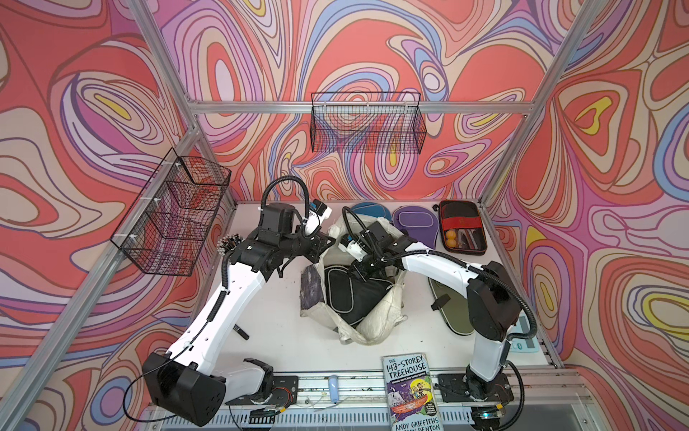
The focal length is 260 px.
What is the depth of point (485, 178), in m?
1.174
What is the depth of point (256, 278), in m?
0.480
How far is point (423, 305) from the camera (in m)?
0.910
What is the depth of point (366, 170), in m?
1.142
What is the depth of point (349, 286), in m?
0.843
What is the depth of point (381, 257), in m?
0.656
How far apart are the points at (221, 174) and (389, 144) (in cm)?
63.0
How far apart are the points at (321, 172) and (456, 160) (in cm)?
57.5
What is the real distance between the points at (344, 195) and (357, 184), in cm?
8.9
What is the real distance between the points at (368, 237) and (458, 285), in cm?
26.5
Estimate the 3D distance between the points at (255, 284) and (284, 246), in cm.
12.2
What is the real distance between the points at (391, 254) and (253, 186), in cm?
79.3
